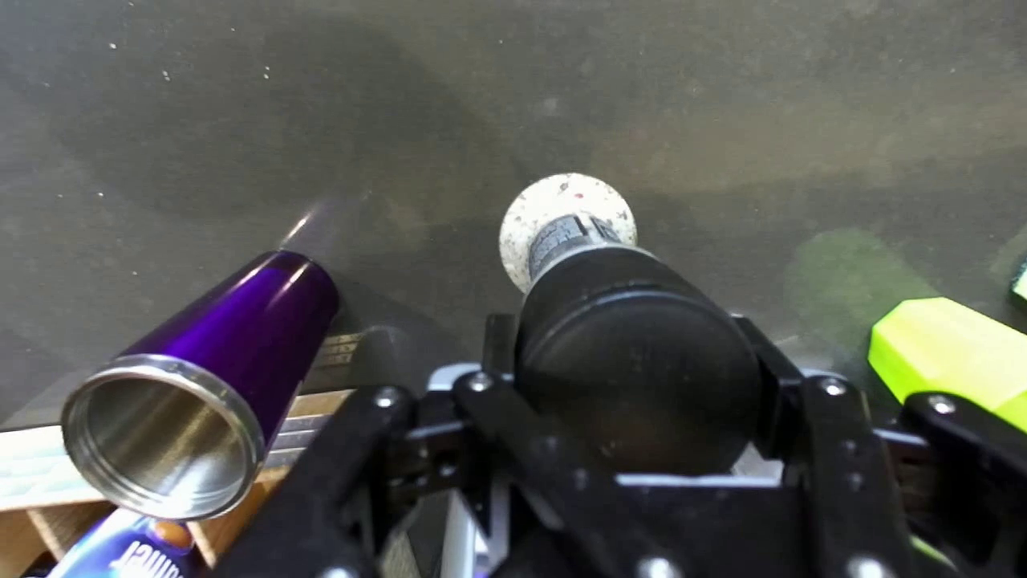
the purple tumbler len:
15.9 cm.
the green cup camera depth:
33.4 cm.
